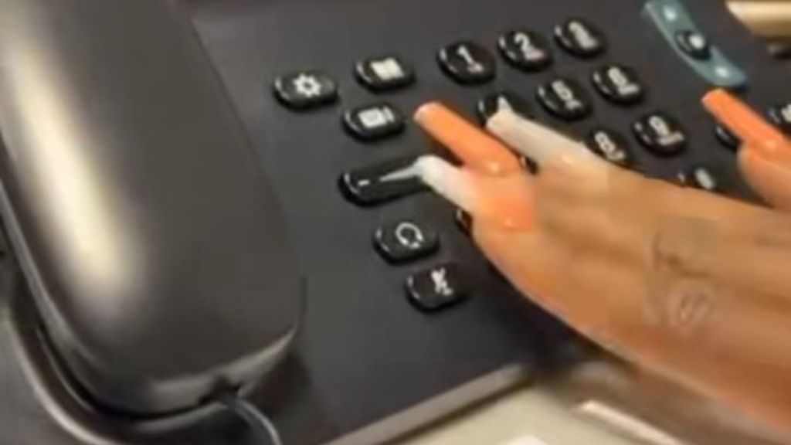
the gear icon button at pixel <305, 90> range from camera - 55.5 centimeters.
depth at the point at <456, 81> - 57.7 centimeters.
camera depth of the point at <687, 331> - 51.3 centimeters.
the point at <707, 358> observed depth - 51.2 centimeters.
